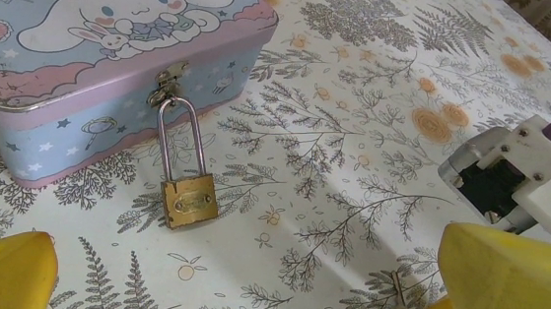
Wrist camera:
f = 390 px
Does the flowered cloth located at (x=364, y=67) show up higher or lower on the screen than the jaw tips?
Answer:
Higher
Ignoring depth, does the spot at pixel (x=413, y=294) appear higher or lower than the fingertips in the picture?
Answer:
Lower
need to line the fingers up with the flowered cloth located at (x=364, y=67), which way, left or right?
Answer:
Right
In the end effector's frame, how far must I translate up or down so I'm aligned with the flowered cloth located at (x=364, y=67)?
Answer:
5.6 cm down
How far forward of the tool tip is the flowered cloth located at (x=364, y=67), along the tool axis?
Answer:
28.3 cm
